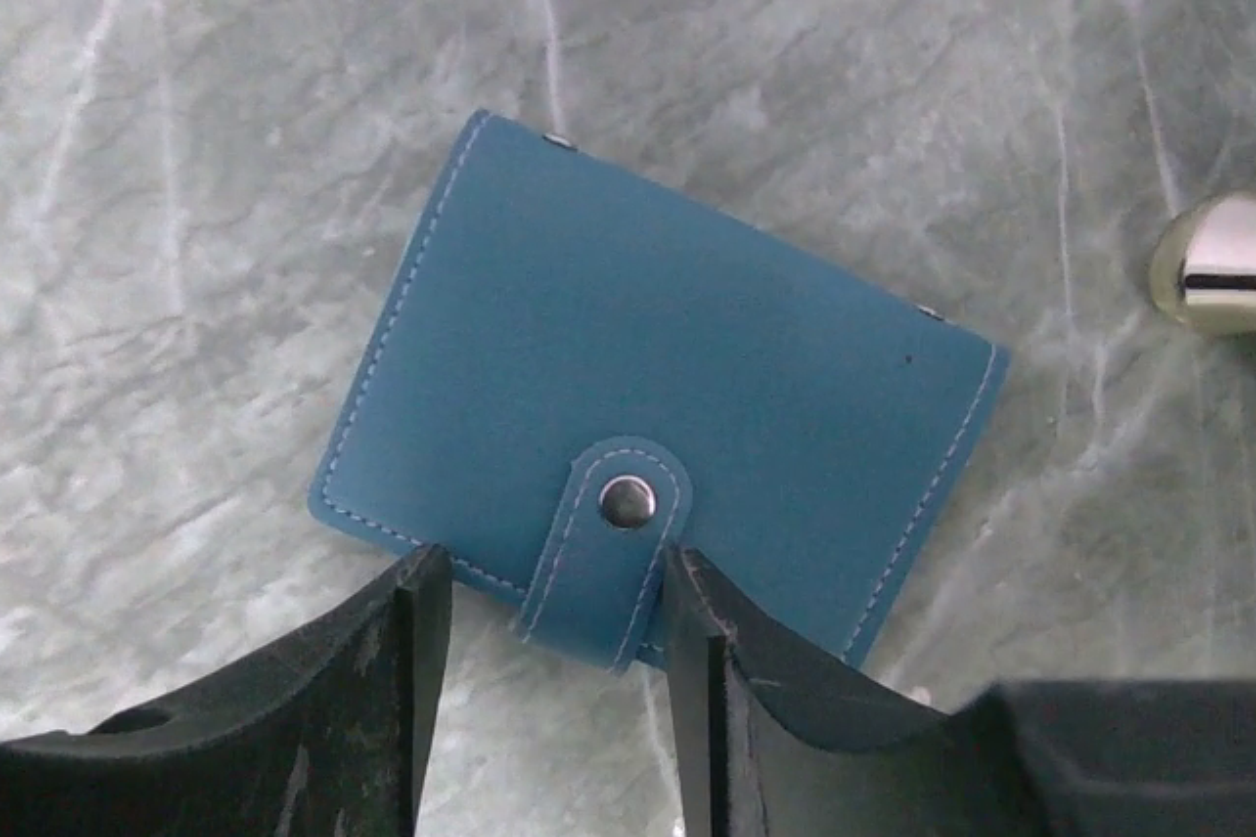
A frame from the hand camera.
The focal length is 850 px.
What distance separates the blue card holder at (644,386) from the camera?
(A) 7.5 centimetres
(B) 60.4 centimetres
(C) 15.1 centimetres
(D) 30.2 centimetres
(C)
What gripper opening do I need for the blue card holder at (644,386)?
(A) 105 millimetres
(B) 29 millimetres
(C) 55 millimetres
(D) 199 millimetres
(A)
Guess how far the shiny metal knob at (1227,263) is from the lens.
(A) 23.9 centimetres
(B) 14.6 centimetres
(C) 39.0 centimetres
(B)
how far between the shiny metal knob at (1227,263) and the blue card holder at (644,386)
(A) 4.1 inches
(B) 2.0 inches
(A)
